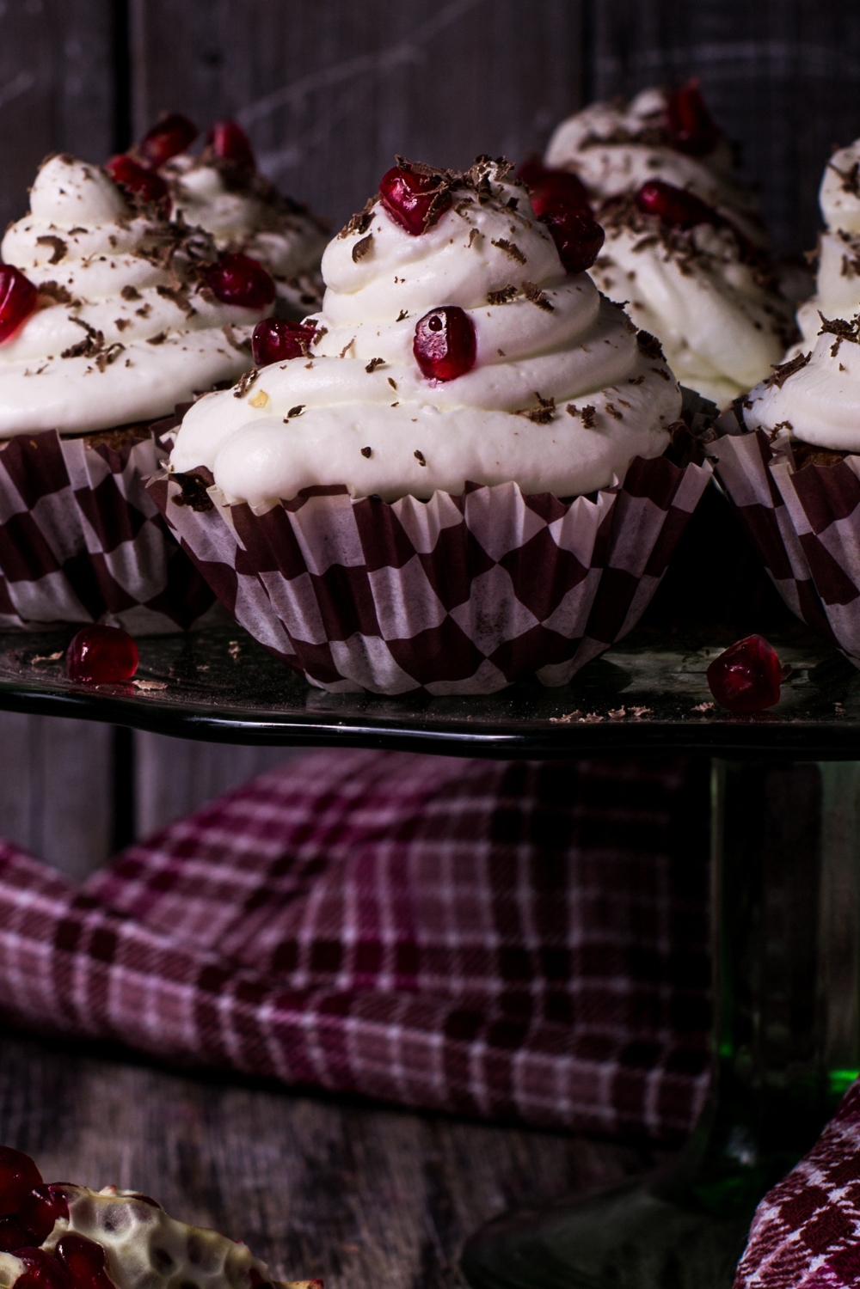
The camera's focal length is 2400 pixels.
[request] how wide would u say the cupcake near <437, 455> is
I need it in centimeters.
[reply] 6.5
[request] Measure longest side of the pomegranate seed near <674, 205>. I need it in centimeters.
[reply] 1.3
[request] The white frosting swirl near <457, 415> length in centimeters?
[reply] 5.6
